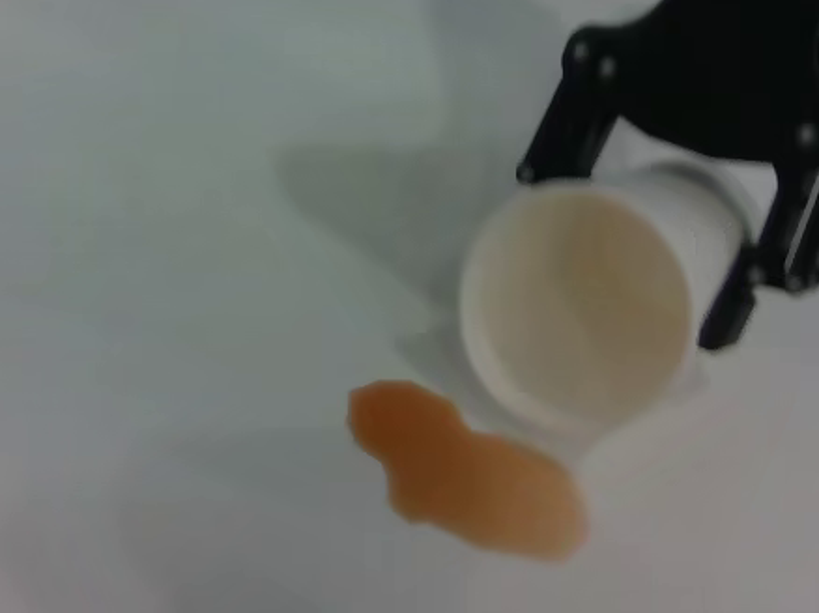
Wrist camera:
End to end, the blotch at x=472, y=473 spans about 7cm.
